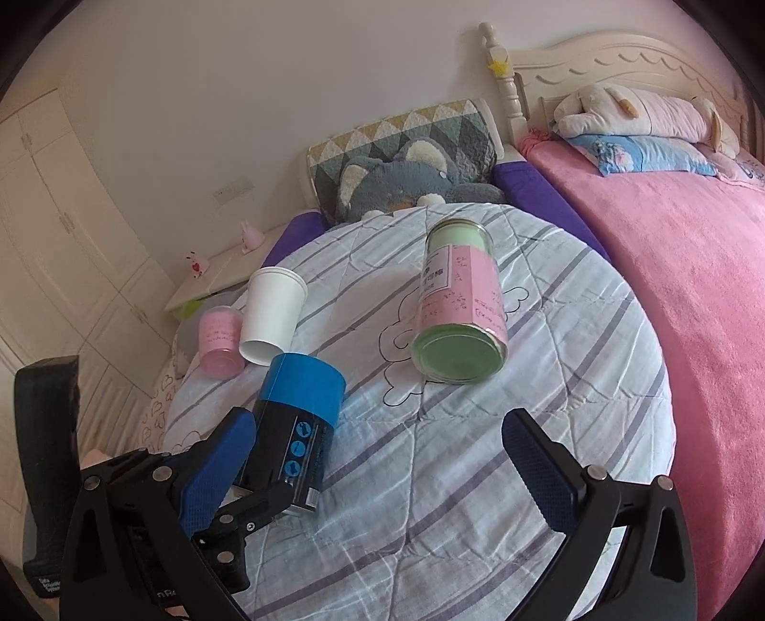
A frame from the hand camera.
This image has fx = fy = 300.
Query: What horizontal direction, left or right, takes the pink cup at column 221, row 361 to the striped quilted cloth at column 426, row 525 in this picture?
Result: right
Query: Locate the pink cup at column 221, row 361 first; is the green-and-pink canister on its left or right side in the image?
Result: right
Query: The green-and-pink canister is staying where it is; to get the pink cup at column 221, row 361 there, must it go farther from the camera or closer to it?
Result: closer
